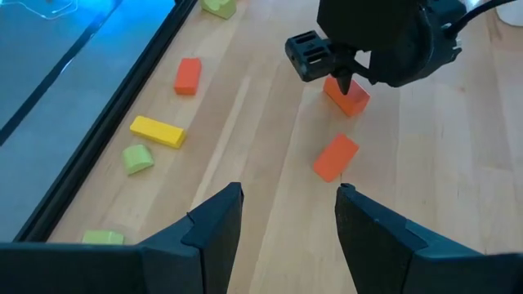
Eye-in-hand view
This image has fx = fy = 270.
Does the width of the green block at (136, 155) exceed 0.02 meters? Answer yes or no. Yes
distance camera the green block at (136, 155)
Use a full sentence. The image puts the green block at (136, 155) at a depth of 0.336 meters.
